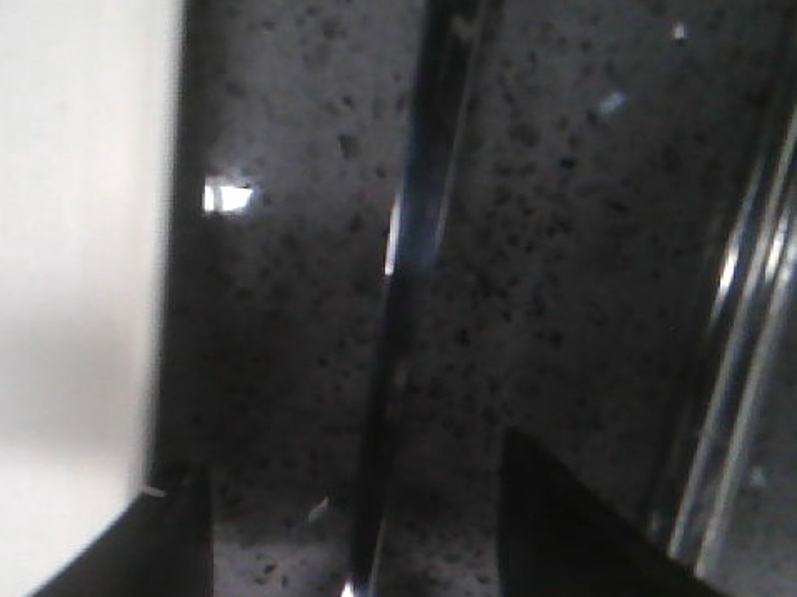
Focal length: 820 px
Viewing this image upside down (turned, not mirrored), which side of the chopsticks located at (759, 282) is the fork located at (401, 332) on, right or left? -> Right.
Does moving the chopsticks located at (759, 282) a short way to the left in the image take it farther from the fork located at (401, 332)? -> No.
